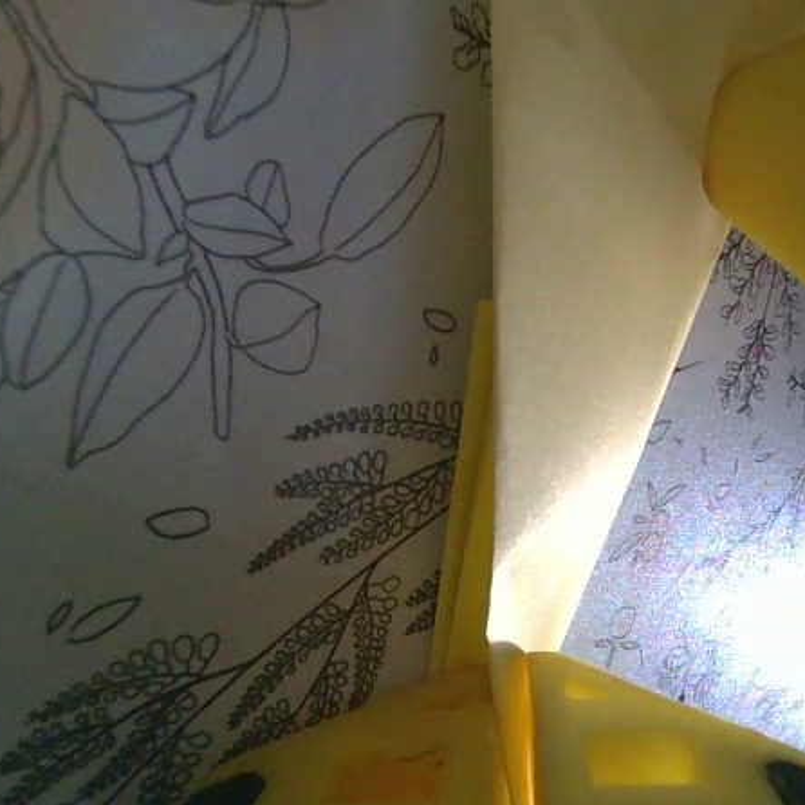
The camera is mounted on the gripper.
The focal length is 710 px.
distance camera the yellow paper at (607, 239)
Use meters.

0.089

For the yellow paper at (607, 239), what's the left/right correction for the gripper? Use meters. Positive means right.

+0.012

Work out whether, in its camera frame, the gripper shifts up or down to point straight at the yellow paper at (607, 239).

up

